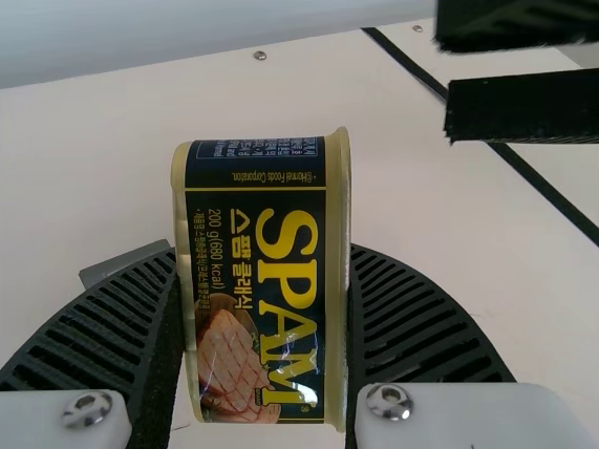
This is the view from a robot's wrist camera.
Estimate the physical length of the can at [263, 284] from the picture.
81 millimeters
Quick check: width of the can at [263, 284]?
45 millimeters
